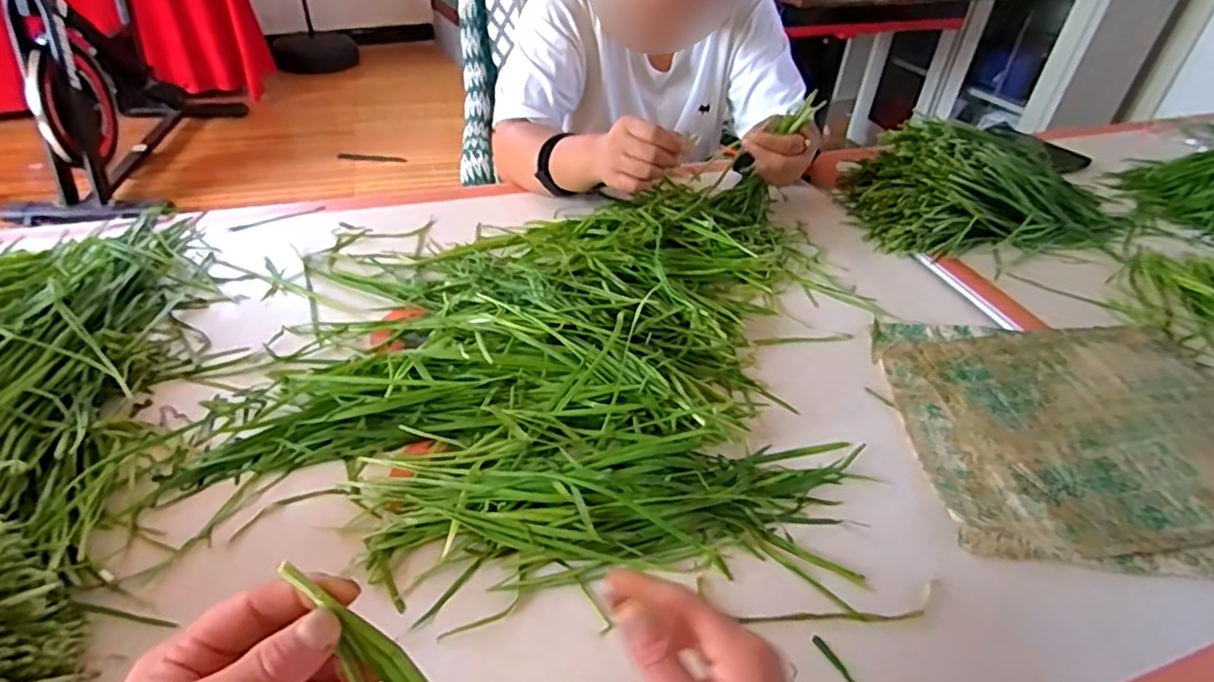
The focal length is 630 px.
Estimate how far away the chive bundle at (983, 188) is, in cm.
83.0
